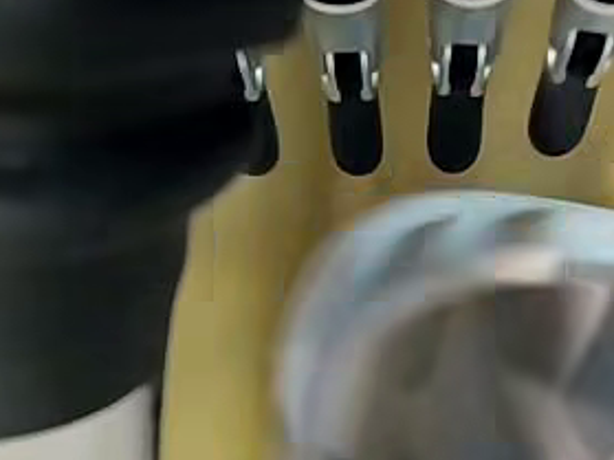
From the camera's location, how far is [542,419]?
0.518ft

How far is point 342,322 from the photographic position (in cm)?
16.4

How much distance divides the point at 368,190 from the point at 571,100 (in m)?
0.106

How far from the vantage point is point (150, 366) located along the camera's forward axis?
0.215ft

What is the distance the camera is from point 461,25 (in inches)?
5.20

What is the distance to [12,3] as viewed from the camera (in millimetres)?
48

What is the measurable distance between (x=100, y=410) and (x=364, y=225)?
0.401 feet

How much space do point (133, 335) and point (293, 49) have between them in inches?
6.76

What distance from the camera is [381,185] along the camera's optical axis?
23.8cm

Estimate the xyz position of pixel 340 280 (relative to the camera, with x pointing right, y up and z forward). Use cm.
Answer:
(0.8, -1.3, 17.0)

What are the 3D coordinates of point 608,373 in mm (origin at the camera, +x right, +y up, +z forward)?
(66, -31, 146)

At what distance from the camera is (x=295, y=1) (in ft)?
0.218

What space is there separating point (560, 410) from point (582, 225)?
0.044 meters

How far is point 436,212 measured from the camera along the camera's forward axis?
0.524 ft

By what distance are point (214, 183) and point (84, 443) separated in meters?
0.027

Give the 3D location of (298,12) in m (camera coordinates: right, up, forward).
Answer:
(-0.001, 0.020, 0.068)

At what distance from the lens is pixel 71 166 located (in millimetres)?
53
